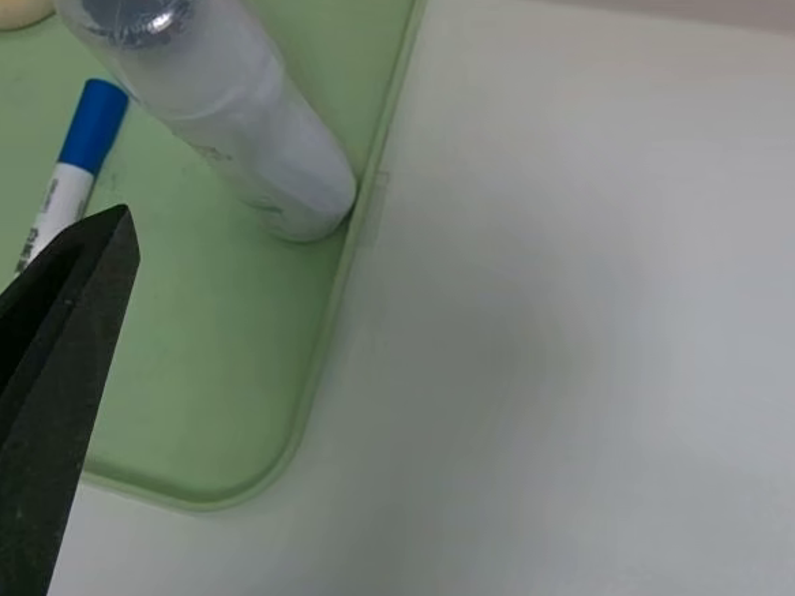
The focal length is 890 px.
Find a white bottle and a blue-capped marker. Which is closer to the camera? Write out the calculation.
White bottle: pixel (150, 4), depth ~ 20.0 cm
Blue-capped marker: pixel (101, 104), depth ~ 35.7 cm
Compare the depths: 20.0 < 35.7
Closer to the camera: white bottle
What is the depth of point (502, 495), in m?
0.304
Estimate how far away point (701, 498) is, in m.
0.294
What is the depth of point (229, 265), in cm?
34.3
